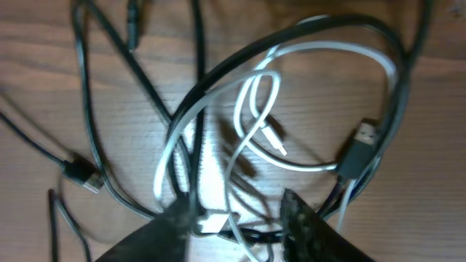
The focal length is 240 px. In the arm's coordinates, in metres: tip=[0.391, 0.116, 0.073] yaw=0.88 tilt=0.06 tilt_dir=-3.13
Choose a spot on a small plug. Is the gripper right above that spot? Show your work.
Small plug: at (272, 137)
Going straight down, the gripper lands at: (236, 136)
Offset right in the picture ≈ 0.026 m
Offset up in the picture ≈ 0.002 m
Picture right, in the arm's axes = (cos(yaw), sin(yaw)) = (cos(0.88), sin(0.88)) = (0.637, 0.771)
Picture up, in the arm's axes = (-sin(yaw), cos(yaw)) = (-0.771, 0.637)
Move = offset right × picture right + offset up × picture up = 0.026 × (0.637, 0.771) + 0.002 × (-0.771, 0.637) = (0.015, 0.021) m
Goal = tip + move = (0.391, 0.116) + (0.015, 0.021) = (0.406, 0.137) m
Length of the move = √(0.015² + 0.021²) = 0.026 m
Lined up (within 0.02 m)? 0.026 ≥ 0.02, so no
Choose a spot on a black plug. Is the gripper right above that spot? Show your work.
Black plug: at (80, 170)
Going straight down, the gripper lands at: (236, 136)
Offset right in the picture ≈ -0.122 m
Offset up in the picture ≈ -0.032 m
Picture right, in the arm's axes = (cos(yaw), sin(yaw)) = (cos(0.88), sin(0.88)) = (0.637, 0.771)
Picture up, in the arm's axes = (-sin(yaw), cos(yaw)) = (-0.771, 0.637)
Move = offset right × picture right + offset up × picture up = -0.122 × (0.637, 0.771) + (-0.032) × (-0.771, 0.637) = (-0.053, -0.114) m
Goal = tip + move = (0.391, 0.116) + (-0.053, -0.114) = (0.338, 0.002) m
Length of the move = √((-0.053)² + (-0.114)²) = 0.126 m
Lined up (within 0.02 m)? 0.126 ≥ 0.02, so no
